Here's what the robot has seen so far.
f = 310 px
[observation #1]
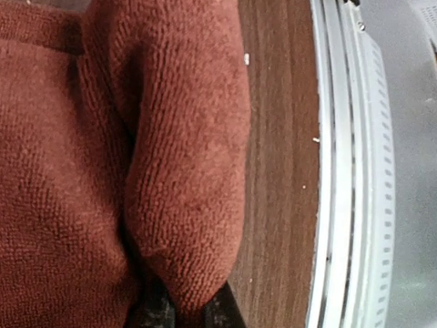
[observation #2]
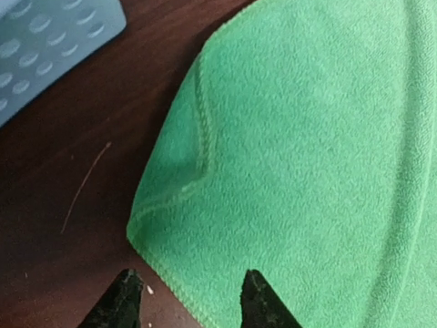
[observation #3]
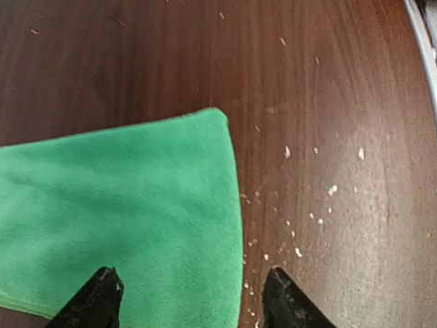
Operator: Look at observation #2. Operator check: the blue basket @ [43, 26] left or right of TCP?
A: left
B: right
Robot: A: left
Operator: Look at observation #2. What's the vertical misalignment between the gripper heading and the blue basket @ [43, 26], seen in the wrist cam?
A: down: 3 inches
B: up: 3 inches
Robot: B: up: 3 inches
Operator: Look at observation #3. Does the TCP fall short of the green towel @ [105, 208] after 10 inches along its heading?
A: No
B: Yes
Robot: A: No
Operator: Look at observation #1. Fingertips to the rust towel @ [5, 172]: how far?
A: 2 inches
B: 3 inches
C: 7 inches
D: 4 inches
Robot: B: 3 inches
